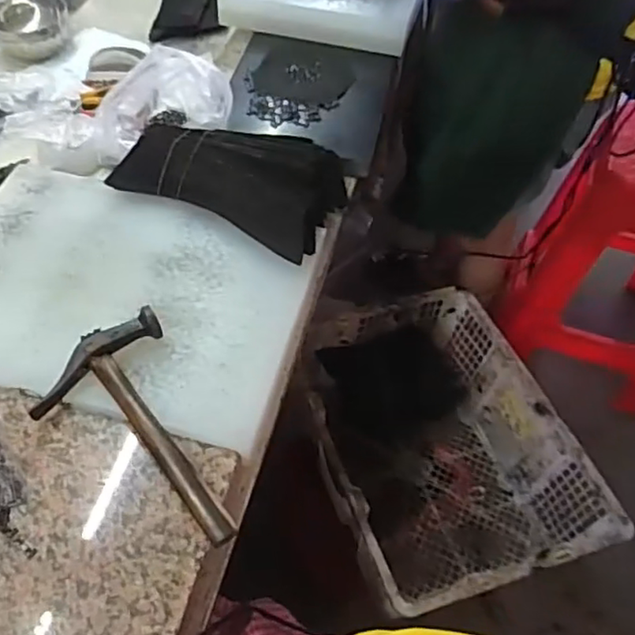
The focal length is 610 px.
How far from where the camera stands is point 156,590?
0.463 meters

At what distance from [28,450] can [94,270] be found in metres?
0.214

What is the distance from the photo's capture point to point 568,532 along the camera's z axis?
0.922 metres

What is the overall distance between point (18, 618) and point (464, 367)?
0.830 metres

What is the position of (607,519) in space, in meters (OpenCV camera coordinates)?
(0.395, 0.280, 0.851)

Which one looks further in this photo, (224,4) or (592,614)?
(592,614)

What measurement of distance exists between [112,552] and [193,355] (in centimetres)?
20.4

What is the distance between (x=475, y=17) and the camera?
2.837 feet

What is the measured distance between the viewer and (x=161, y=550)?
19.03 inches

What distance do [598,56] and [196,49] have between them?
1.885 ft

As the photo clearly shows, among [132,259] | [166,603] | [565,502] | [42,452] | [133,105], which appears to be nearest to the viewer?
[166,603]

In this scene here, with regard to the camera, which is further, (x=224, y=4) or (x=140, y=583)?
(x=224, y=4)

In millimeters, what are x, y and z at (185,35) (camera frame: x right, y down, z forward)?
(-219, -455, 1018)

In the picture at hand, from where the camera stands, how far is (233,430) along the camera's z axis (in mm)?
559

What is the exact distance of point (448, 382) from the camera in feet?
3.645

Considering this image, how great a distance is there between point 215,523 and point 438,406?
678 mm

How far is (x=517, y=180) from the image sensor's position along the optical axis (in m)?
0.969

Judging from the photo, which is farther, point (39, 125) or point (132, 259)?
point (39, 125)

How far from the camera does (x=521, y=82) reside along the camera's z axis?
2.838 feet

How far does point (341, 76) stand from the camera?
0.918 meters

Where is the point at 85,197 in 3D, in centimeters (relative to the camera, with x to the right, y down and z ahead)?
(-27.5, -14.0, 70.8)

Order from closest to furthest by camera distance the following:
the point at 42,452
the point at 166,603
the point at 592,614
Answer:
1. the point at 166,603
2. the point at 42,452
3. the point at 592,614

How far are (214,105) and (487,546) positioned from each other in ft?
2.523
